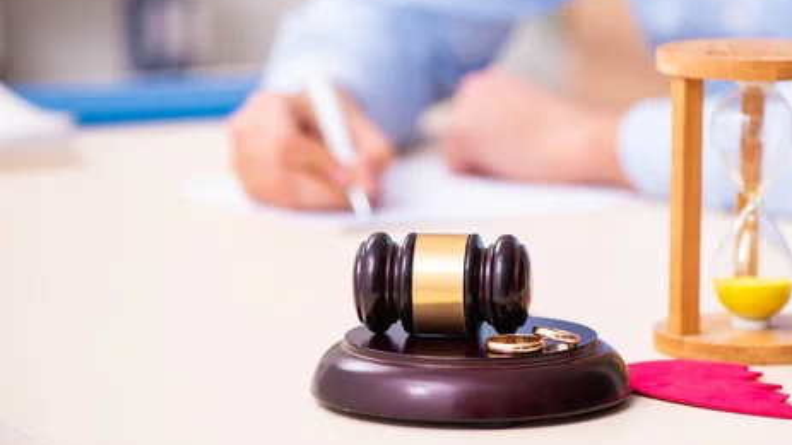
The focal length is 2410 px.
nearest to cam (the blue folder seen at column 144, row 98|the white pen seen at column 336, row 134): The white pen
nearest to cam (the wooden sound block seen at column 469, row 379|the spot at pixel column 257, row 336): The wooden sound block seen at column 469, row 379
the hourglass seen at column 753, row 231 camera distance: 0.997 m
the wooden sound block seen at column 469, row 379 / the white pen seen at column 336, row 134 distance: 0.528 m
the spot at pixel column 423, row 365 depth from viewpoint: 0.885 m
